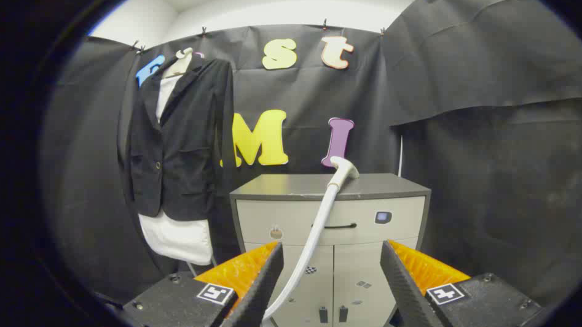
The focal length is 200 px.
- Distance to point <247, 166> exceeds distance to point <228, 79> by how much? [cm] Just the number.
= 41.0
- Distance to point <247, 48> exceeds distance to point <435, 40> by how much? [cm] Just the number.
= 56.0
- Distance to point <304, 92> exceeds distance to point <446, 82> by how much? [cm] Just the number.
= 53.3
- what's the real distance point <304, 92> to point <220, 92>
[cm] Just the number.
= 50.0
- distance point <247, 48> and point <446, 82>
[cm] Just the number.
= 106.4
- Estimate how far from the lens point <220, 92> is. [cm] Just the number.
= 59.0
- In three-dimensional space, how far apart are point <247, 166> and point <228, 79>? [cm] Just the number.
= 54.3
